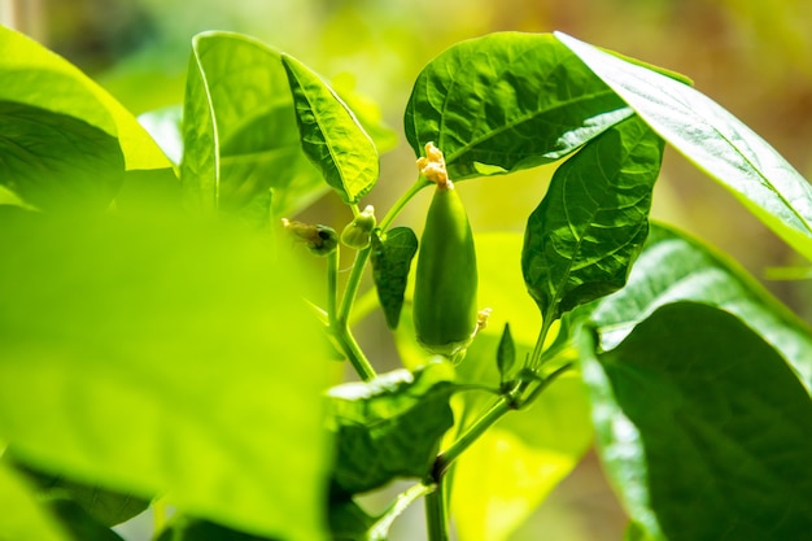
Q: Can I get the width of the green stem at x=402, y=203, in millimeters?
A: 2mm.
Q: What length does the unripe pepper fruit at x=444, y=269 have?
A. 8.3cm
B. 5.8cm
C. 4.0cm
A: C.
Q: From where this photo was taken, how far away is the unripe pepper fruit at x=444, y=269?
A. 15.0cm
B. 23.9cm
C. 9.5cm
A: B.
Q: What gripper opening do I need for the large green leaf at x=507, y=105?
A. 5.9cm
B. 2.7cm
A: B.
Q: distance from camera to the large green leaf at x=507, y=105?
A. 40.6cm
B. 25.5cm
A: B.
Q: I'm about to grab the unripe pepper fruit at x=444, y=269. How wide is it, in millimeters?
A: 11mm.
